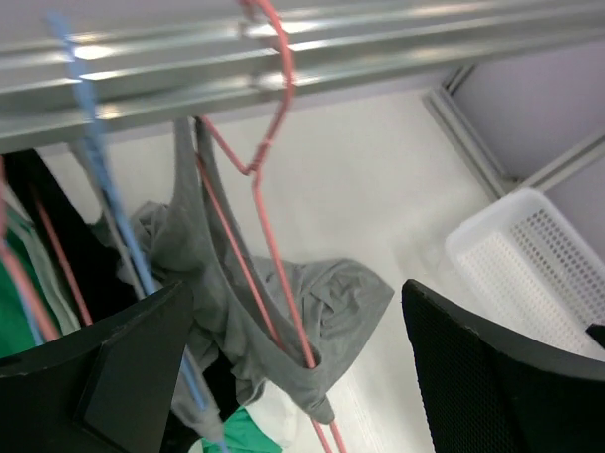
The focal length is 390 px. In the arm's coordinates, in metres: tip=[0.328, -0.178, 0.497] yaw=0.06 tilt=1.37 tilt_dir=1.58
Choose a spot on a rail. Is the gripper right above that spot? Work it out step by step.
Rail: pixel (386, 45)
Spot straight below the gripper: (226, 394)
Gap right in the image: about 0.037 m
Gap up in the image: about 0.111 m
Image right, in the arm's axes = (cos(yaw), sin(yaw)) = (cos(0.06), sin(0.06)) = (0.998, 0.060)
Image up, in the arm's axes = (-sin(yaw), cos(yaw)) = (-0.060, 0.998)
Move = gap right * image right + gap up * image up = 0.037 * (0.998, 0.060) + 0.111 * (-0.060, 0.998) = (0.030, 0.113) m
Goal = tip + move = (0.328, -0.178) + (0.030, 0.113) = (0.358, -0.065) m
Distance to move = sqrt(0.030^2 + 0.113^2) = 0.117 m
Lined up (within 0.02 m)? 0.117 >= 0.02, so no
